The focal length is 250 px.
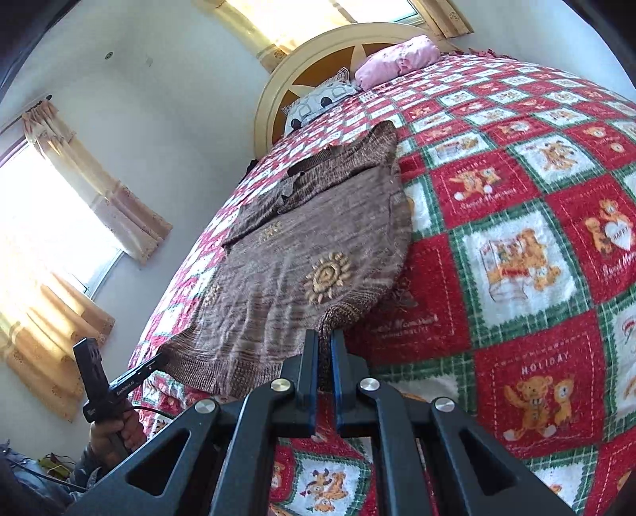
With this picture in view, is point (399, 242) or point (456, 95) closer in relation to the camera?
point (399, 242)

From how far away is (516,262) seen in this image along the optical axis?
127 mm

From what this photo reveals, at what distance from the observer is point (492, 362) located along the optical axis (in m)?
0.111

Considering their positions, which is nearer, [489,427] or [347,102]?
[489,427]

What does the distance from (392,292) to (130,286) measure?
176.5 cm

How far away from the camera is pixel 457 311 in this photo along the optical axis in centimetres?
14.2

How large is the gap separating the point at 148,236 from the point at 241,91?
4.626 ft

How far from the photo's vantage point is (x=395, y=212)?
0.222 metres

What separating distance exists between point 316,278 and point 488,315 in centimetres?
16.4

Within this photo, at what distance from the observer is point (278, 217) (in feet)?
1.507

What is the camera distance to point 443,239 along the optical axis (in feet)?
0.579

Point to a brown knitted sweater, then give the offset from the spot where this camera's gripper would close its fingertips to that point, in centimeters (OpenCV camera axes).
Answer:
[301,245], offset (-2.6, -7.1, 18.3)

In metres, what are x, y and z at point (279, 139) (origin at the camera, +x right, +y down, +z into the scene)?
(-0.356, -1.143, 1.846)

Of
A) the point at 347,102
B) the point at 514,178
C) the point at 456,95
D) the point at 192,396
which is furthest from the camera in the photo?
the point at 347,102

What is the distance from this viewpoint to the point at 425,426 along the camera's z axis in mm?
62

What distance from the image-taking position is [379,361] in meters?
0.158

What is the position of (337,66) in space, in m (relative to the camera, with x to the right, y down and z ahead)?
(0.122, -1.502, 1.297)

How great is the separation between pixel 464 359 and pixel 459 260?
0.240ft
